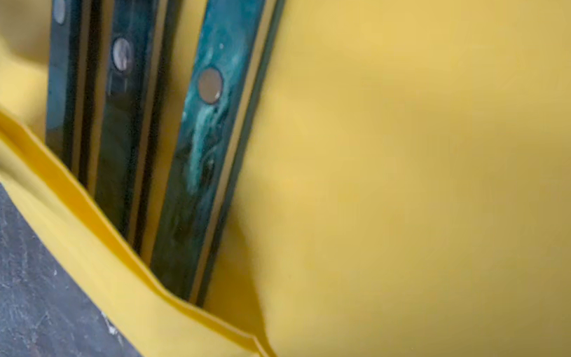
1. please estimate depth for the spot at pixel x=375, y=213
approximately 3.0 inches
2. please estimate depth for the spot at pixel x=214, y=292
approximately 3.9 inches
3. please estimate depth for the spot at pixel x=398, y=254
approximately 2.9 inches
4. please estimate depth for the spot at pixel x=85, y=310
approximately 5.4 inches
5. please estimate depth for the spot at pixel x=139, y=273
approximately 3.8 inches
